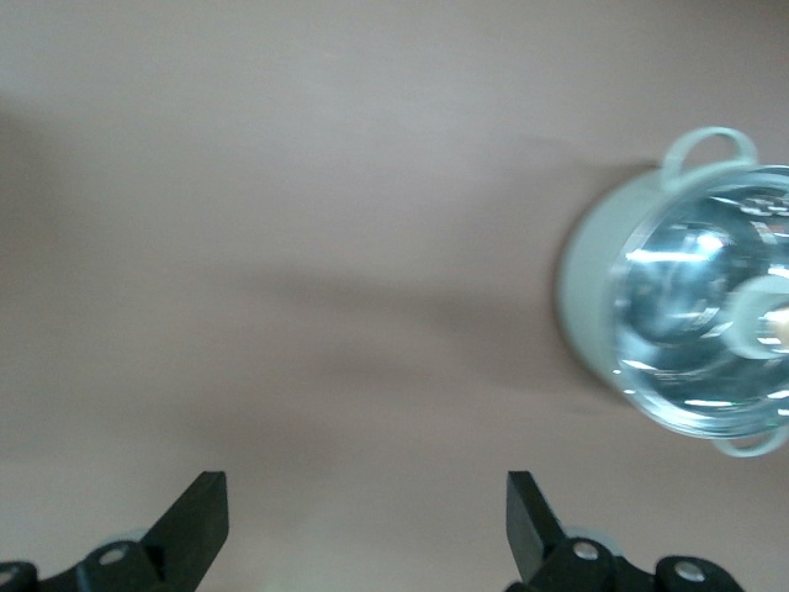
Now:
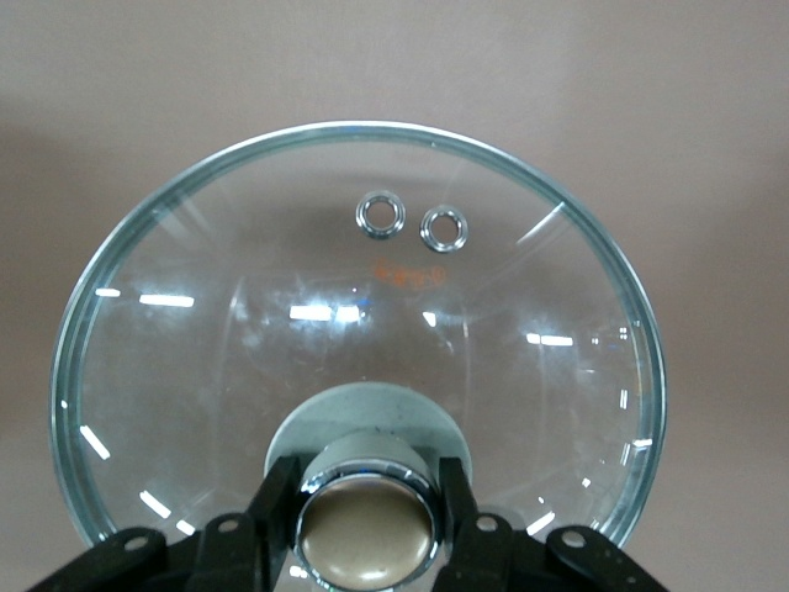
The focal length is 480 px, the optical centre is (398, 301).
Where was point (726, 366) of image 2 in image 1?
[485, 311]
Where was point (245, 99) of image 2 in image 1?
[160, 103]
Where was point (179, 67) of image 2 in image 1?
[117, 79]
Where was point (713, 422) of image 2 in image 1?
[479, 352]
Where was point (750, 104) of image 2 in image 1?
[480, 132]
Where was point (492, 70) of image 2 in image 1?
[317, 98]
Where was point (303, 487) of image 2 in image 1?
moved
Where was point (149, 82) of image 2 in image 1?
[97, 86]
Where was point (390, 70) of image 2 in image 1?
[253, 93]
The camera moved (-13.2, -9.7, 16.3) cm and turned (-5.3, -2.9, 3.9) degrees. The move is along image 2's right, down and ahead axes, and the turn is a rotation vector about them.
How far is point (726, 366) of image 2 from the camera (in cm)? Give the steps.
In image 1: (485, 311)
Lens distortion: small
Without the rotation = (485, 311) rotated by (5.3, 2.9, -3.9) degrees = (510, 260)
Disparity in x = 510 - 726 = -216 px
Pixels from centre = 510 - 398 = 112 px
Depth = (focal length * move right - pixels from centre * move ahead) / disparity = (480 * (-13.2) - 112 * 16.3) / (-216) = (-6336 - 1825.6) / (-216) = -8161.6 / (-216) = 37.8 cm
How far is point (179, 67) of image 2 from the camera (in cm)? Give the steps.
In image 1: (117, 79)
Lens distortion: small
Without the rotation = (117, 79) rotated by (5.3, 2.9, -3.9) degrees = (121, 50)
Disparity in x = 121 - 179 = -58 px
Pixels from centre = 121 - 398 = -277 px
Depth = (focal length * move right - pixels from centre * move ahead) / disparity = (480 * (-13.2) - (-277) * 16.3) / (-58) = (-6336 - (-4515.1)) / (-58) = -1820.9 / (-58) = 31.4 cm
